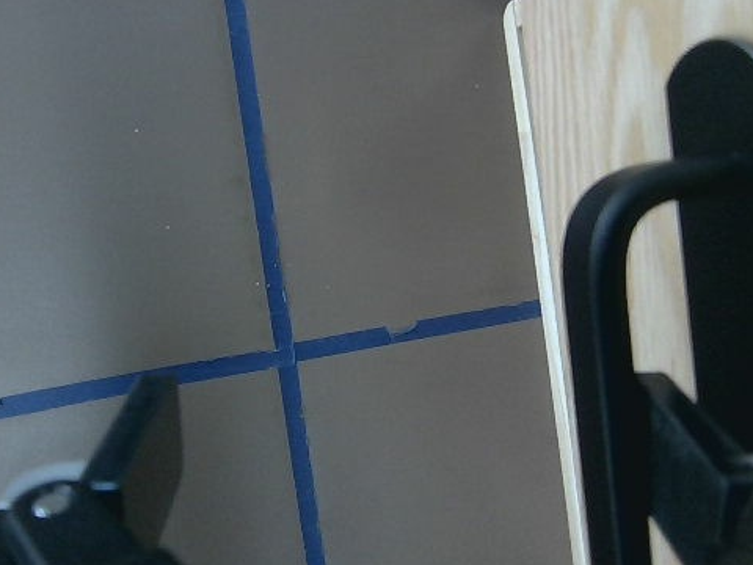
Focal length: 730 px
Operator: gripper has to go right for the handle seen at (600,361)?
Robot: Yes
